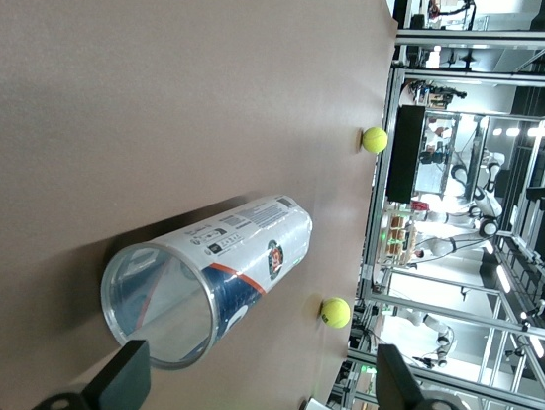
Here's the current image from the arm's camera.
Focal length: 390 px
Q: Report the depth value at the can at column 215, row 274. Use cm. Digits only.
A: 21.8
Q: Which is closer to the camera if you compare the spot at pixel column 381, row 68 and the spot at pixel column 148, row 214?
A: spot at pixel column 148, row 214
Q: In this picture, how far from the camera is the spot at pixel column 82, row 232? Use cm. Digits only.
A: 20.7
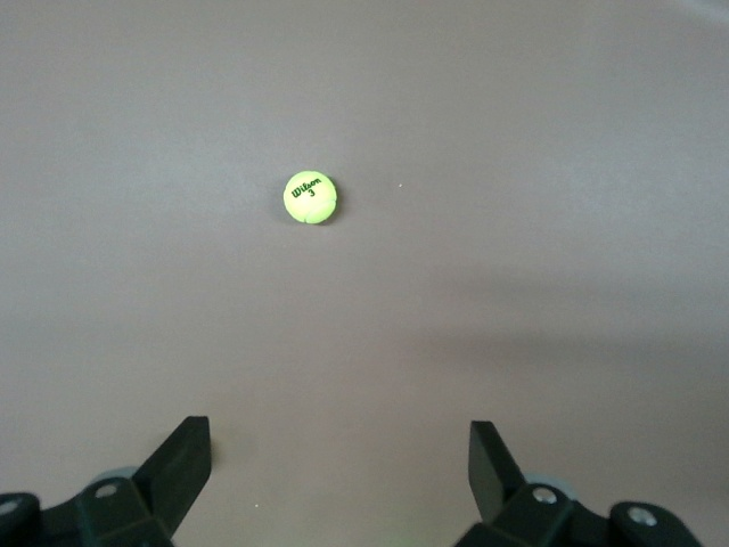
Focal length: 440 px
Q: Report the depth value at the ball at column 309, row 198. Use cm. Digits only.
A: 56.1
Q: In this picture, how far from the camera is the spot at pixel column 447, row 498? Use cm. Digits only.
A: 67.1
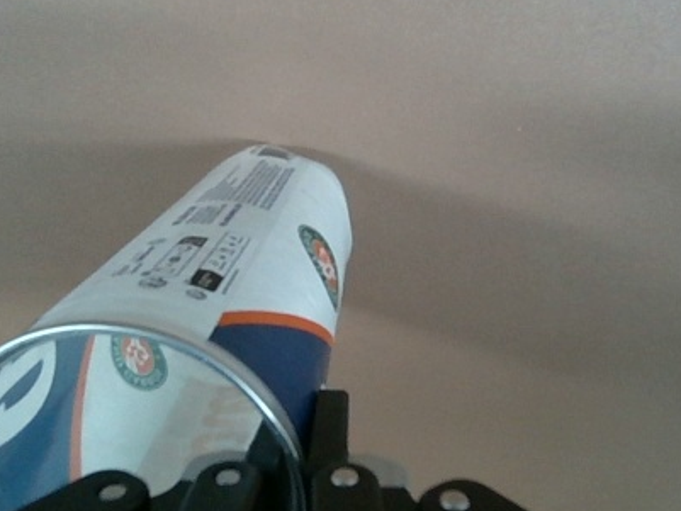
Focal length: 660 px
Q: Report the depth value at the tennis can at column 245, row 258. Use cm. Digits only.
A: 17.3
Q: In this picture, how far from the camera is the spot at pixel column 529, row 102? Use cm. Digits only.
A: 30.5
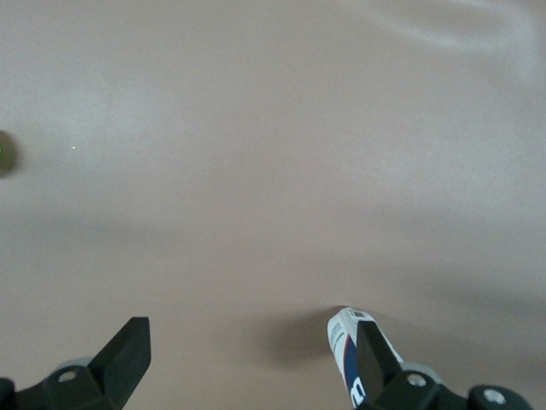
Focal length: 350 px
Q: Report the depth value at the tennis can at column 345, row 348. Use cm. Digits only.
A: 43.1
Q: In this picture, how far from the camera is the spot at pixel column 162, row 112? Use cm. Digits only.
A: 49.0
